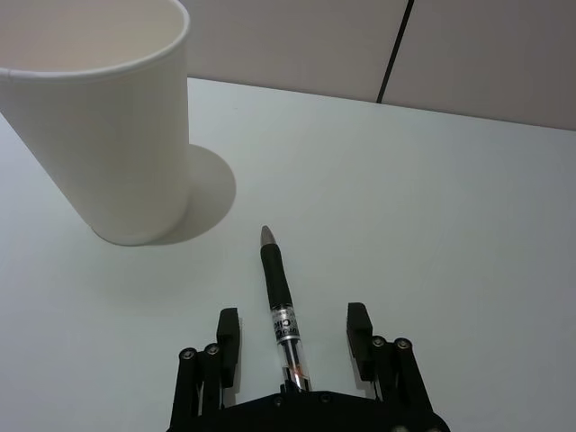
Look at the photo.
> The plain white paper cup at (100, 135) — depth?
0.14 m
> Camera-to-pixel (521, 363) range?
0.21 m
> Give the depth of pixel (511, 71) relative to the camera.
0.28 m
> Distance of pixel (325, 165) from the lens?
0.27 m
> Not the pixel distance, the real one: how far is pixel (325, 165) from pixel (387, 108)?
0.09 m
